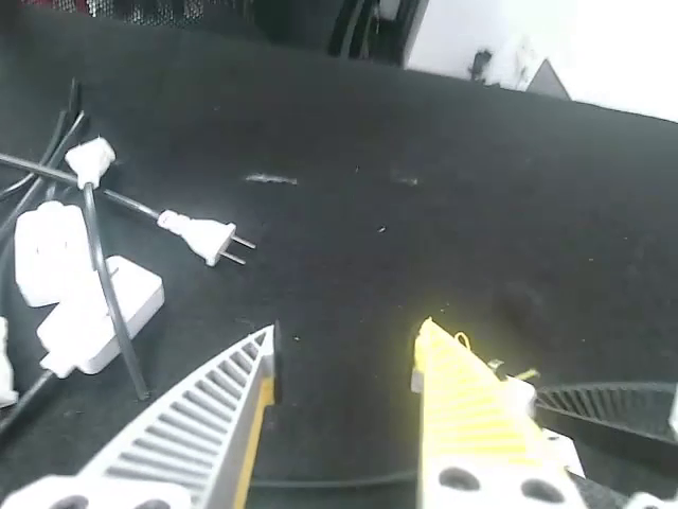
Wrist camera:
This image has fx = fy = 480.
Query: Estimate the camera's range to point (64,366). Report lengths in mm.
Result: Depth: 201 mm.
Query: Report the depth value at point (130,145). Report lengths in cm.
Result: That's 30.7 cm.
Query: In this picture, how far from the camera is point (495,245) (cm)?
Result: The camera is 31.7 cm from point (495,245).
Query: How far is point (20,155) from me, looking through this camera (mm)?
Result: Roughly 282 mm.
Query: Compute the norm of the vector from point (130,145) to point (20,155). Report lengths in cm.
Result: My estimate is 6.1 cm.
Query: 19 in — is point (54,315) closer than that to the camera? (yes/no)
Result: yes
